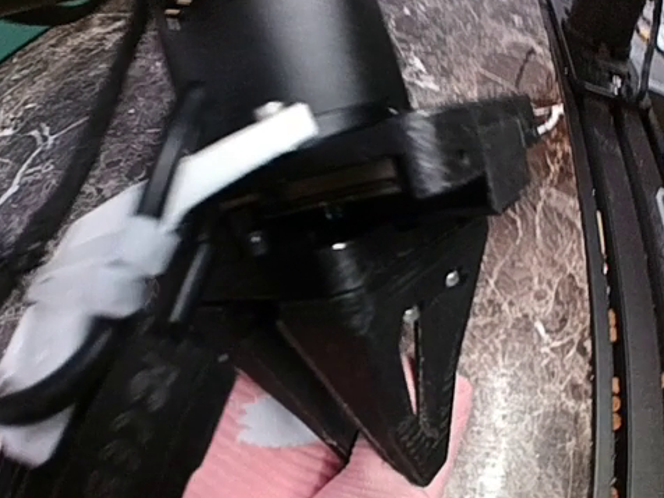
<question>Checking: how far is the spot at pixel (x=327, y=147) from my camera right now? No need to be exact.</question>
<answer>It's about 8 centimetres away.</answer>
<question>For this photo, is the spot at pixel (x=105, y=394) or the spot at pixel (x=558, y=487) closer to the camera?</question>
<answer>The spot at pixel (x=105, y=394) is nearer.</answer>
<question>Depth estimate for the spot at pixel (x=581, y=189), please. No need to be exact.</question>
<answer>It's 26 centimetres away.</answer>
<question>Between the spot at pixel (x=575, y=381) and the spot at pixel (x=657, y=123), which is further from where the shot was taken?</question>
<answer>The spot at pixel (x=657, y=123) is more distant.</answer>
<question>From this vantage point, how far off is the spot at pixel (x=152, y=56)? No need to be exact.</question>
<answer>33 centimetres.</answer>
